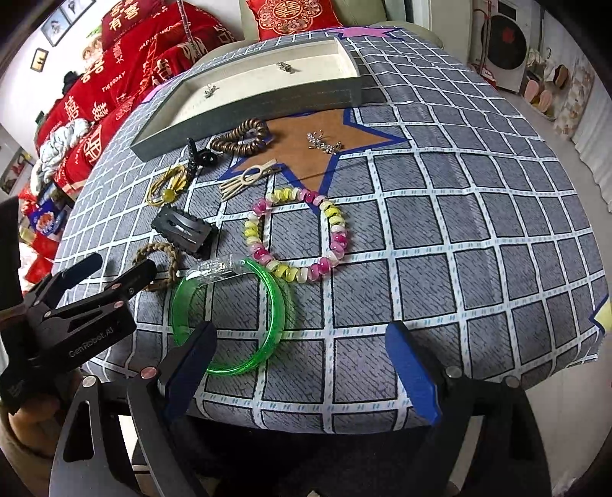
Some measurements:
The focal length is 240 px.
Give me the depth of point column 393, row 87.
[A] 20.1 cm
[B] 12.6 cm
A
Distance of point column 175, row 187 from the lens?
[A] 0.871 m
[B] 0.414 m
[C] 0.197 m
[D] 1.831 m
C
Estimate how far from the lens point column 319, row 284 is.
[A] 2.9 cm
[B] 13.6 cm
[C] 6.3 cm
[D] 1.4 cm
B
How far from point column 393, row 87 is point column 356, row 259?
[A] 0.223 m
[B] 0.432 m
A
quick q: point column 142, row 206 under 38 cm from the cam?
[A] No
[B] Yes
B
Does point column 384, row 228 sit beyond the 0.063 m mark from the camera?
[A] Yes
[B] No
A
